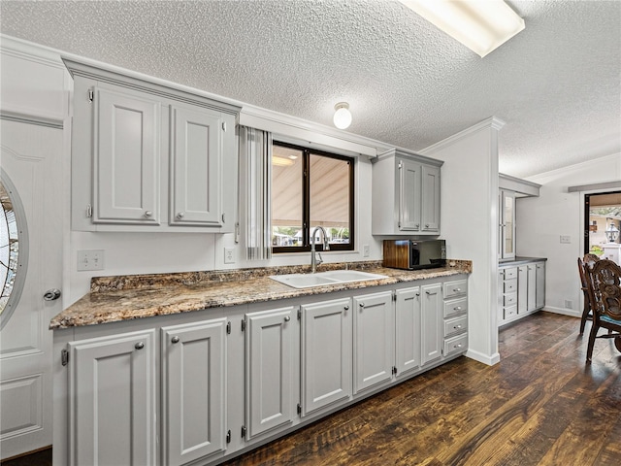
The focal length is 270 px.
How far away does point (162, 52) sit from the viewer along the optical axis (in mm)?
1616

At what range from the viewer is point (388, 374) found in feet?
7.16

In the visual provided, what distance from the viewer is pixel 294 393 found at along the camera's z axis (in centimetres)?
171

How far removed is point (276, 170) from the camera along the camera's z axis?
99.3 inches

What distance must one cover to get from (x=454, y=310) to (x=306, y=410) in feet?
5.92

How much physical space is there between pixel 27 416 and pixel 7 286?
0.74 m

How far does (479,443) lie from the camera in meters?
1.68

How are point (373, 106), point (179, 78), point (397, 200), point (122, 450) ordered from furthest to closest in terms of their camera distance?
point (397, 200) → point (373, 106) → point (179, 78) → point (122, 450)

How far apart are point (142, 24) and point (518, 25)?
210 cm

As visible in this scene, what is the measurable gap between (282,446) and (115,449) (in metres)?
0.89

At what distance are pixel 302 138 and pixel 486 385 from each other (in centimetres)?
267

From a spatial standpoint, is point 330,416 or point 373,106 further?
point 373,106

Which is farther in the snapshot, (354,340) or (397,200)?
(397,200)

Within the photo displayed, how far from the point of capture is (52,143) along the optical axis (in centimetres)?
160

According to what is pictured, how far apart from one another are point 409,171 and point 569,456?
7.79ft

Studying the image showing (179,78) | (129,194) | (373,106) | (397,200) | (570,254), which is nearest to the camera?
(129,194)

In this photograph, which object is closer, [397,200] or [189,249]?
[189,249]

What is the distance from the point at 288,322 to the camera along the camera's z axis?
1.67 m

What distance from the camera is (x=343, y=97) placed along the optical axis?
2182 mm

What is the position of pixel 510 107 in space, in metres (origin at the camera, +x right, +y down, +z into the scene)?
(1.84, -1.15, 2.51)

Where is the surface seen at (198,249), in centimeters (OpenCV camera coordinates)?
(-82, 12, 201)

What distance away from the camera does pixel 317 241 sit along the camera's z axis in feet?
8.78

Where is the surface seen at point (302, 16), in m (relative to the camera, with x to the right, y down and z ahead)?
(-0.04, -1.14, 1.44)
